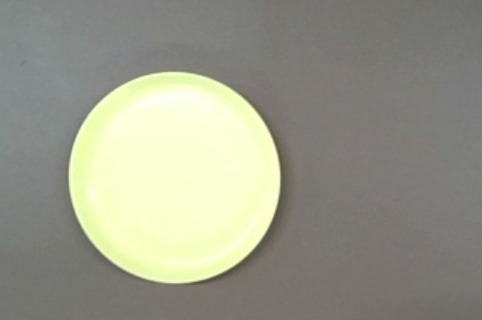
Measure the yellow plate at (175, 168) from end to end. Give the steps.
Physical size ≈ 18.5 cm
Edges: (174, 72), (174, 282)
Size in the image = 282 - 72 = 210 px
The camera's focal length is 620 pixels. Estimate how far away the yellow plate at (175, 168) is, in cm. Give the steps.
Depth = focal length × physical size / size in the image = 620 × 18.5 / 210 = 54.6 cm
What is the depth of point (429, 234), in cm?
56.1
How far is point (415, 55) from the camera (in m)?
0.548
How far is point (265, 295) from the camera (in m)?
0.565
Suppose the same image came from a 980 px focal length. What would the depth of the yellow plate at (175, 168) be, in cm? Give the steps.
Depth = focal length × physical size / size in the image = 980 × 18.5 / 210 = 86.3 cm
